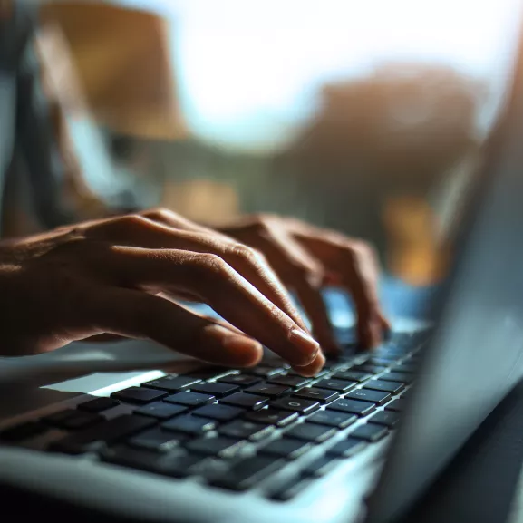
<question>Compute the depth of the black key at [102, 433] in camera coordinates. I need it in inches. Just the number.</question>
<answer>11.1</answer>
